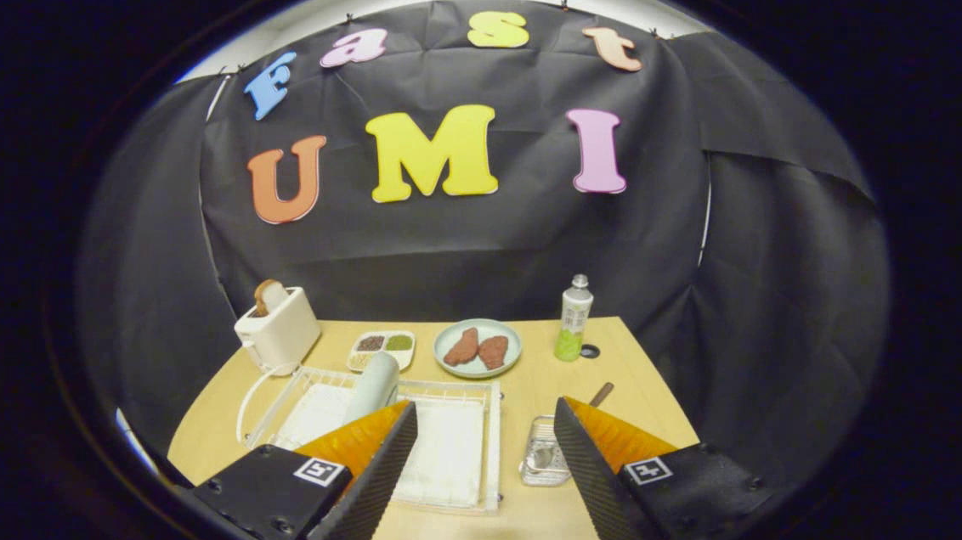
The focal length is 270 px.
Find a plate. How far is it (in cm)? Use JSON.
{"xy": [489, 328], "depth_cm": 69.4}
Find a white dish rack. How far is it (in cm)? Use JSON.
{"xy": [448, 483], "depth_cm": 29.7}
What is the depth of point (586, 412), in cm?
12.0
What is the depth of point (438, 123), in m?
0.574
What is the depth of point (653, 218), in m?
0.713
